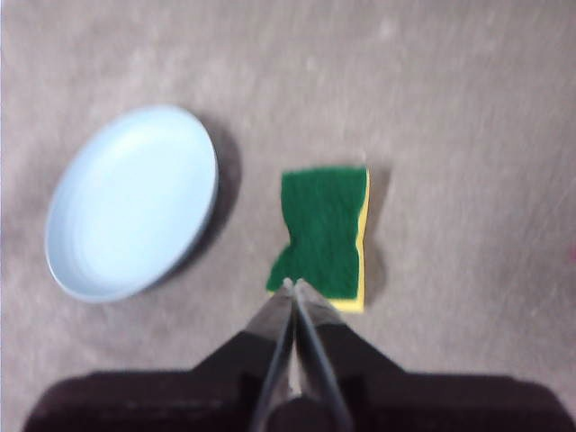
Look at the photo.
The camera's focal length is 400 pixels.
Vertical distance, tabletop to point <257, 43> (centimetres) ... 0.0
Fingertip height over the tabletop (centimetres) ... 16.3
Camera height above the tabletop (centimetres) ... 28.6
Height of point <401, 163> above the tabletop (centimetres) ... 0.0
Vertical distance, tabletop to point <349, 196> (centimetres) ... 3.2
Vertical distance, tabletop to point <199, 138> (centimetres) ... 2.1
